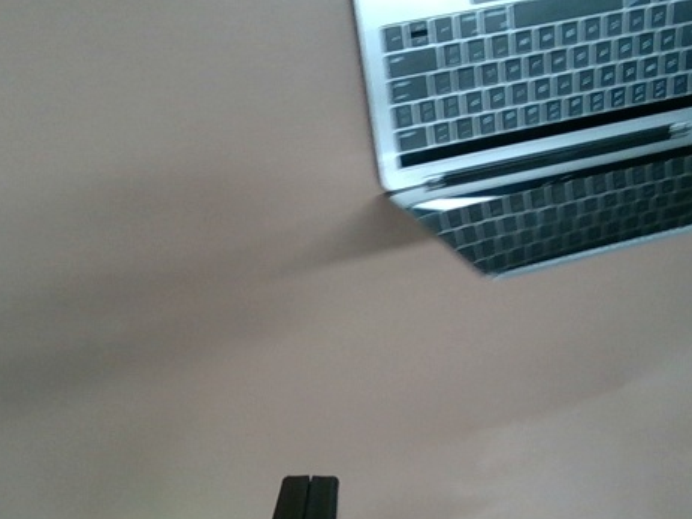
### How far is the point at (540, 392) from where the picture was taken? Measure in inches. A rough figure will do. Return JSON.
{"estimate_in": 22}

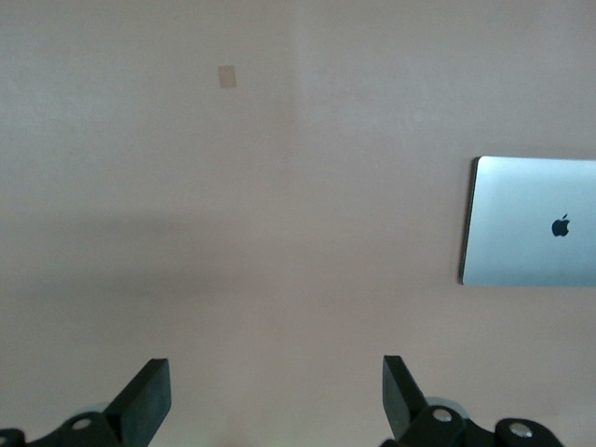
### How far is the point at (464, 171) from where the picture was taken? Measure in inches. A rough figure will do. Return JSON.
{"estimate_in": 22}

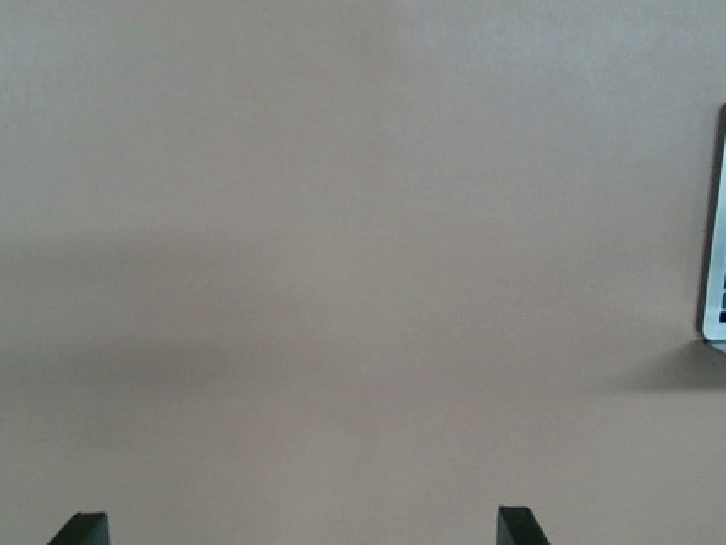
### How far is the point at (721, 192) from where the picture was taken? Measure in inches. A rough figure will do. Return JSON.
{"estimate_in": 22}

